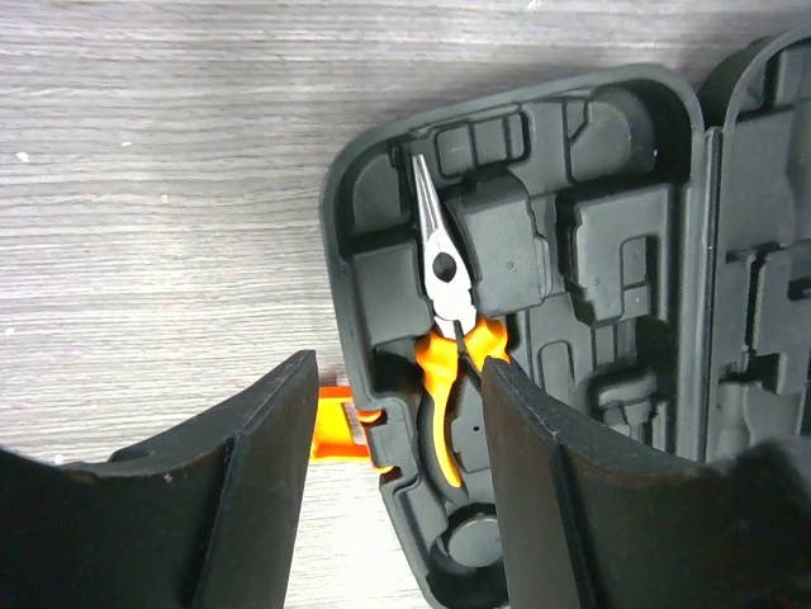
Are the gripper's fingertips right or left of the pliers @ (460,333) from this viewpoint? -> left
To get the black tool case @ (629,209) over to the pliers @ (460,333), would it have to go right or left in the image? -> left
In this photo, which way must the pliers @ (460,333) travel vertically to reach the black tool case @ (629,209): up or down? -> up
fingertips short of the pliers @ (460,333) after moving the gripper 0.08 m forward? Yes or no? -> No.
